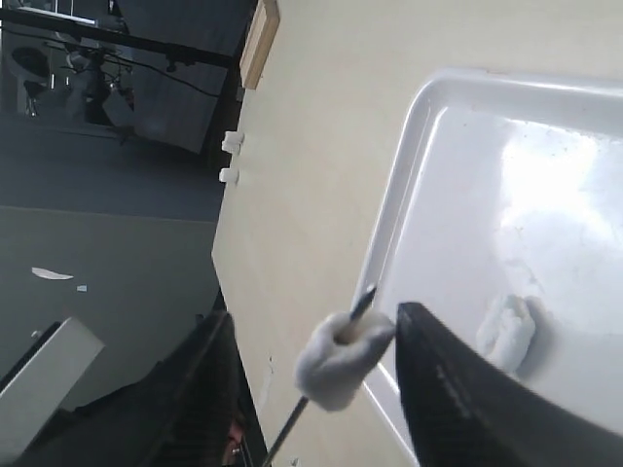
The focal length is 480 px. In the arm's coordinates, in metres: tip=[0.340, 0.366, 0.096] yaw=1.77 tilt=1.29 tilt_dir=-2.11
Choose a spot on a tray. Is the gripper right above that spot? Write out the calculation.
Tray: at (502, 203)
Spot straight below the gripper: (618, 362)
Offset right in the picture ≈ -0.040 m
Offset up in the picture ≈ 0.069 m
Picture right, in the arm's axes = (cos(yaw), sin(yaw)) = (cos(1.77), sin(1.77)) = (-0.198, 0.980)
Picture up, in the arm's axes = (-sin(yaw), cos(yaw)) = (-0.980, -0.198)
Move = offset right × picture right + offset up × picture up = -0.040 × (-0.198, 0.980) + 0.069 × (-0.980, -0.198) = (-0.060, -0.053) m
New position = tip + move = (0.340, 0.366) + (-0.060, -0.053) = (0.280, 0.313) m
Distance to move = √((-0.060)² + (-0.053)²) = 0.080 m
Lined up (within 0.02 m)? 0.080 ≥ 0.02, so no
